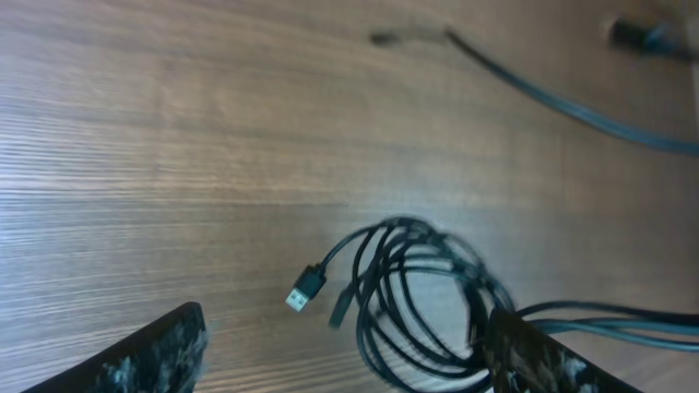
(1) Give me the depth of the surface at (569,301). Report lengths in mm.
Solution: 452 millimetres
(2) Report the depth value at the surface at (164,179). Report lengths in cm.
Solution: 24.5 centimetres
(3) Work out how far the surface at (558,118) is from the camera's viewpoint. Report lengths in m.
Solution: 0.477 metres
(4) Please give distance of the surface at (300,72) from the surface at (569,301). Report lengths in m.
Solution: 0.431 metres
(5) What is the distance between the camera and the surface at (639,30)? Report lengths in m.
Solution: 0.618 metres
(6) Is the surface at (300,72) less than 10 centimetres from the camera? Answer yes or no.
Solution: no
